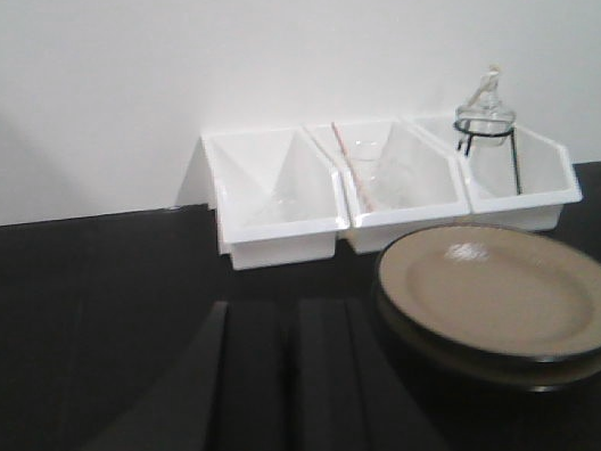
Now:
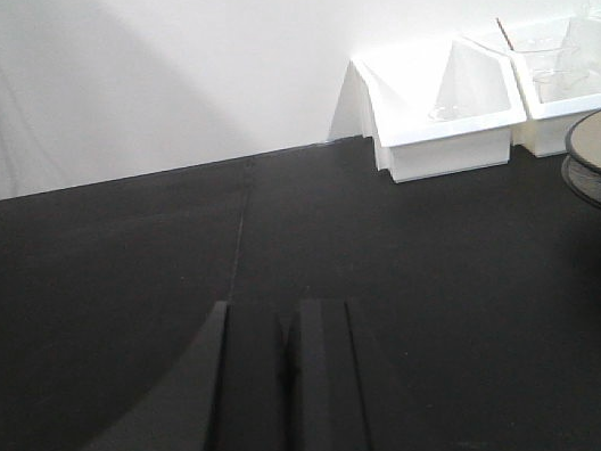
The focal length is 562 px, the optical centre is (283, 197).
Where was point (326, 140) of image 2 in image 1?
[173, 206]
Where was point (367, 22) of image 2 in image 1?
[220, 103]
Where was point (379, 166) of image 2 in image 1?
[221, 250]
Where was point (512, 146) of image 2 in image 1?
[338, 241]
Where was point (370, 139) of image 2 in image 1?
[214, 213]
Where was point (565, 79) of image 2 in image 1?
[385, 173]
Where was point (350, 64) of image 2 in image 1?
[199, 140]
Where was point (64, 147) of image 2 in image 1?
out of view
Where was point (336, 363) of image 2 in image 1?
on the gripper
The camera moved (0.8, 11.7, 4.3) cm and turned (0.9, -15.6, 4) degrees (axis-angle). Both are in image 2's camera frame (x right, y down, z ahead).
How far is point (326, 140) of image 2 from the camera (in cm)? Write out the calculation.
In image 1: (173, 206)
Lens distortion: small
With the camera's turn undone = (173, 206) rotated by (-0.9, 15.6, -4) degrees = (329, 217)
Disparity in y = 217 − 140 = 77 px
Pixels from centre = 217 − 197 = 20 px
Depth = (focal length × move down − pixels from centre × move ahead) / disparity = (562 × 11.7 − 20 × 4.3) / 77 = (6575.4 − 86) / 77 = 6489.4 / 77 = 84.3 cm
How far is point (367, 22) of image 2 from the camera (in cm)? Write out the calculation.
In image 1: (220, 103)
Lens distortion: small
With the camera's turn undone = (220, 103) rotated by (-0.9, 15.6, -4) degrees = (368, 111)
Disparity in y = 111 − 22 = 89 px
Pixels from centre = 111 − 197 = -86 px
Depth = (focal length × move down − pixels from centre × move ahead) / disparity = (562 × 11.7 − (-86) × 4.3) / 89 = (6575.4 − (-369.8)) / 89 = 6945.2 / 89 = 78.0 cm
